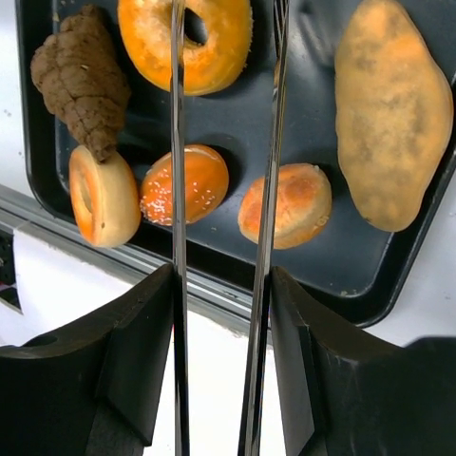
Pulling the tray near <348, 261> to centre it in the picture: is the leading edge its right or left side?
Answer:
Left
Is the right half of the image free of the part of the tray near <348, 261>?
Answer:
No
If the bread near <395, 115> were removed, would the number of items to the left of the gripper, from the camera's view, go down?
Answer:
No
